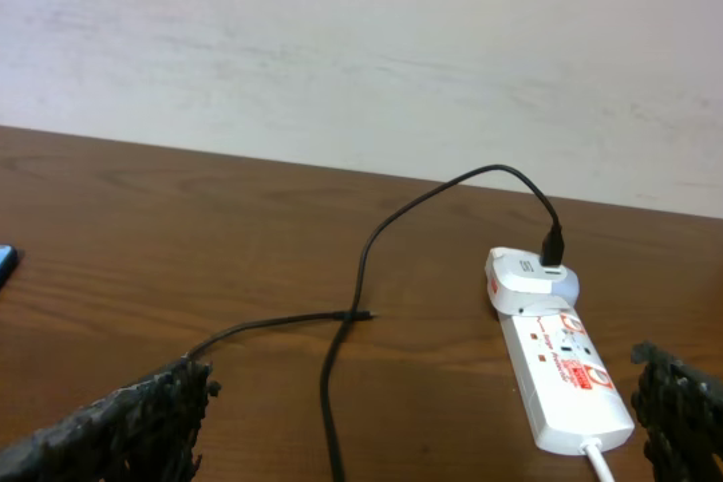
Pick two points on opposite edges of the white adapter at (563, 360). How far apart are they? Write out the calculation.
Physical span ~ 6.1 cm
Edges: (516, 375), (595, 350)
Span in pixels = sqrt((595 - 516)**2 + (375 - 350)**2) = 83 px
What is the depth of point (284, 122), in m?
0.566
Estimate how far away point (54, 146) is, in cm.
54.3
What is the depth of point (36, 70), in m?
0.537
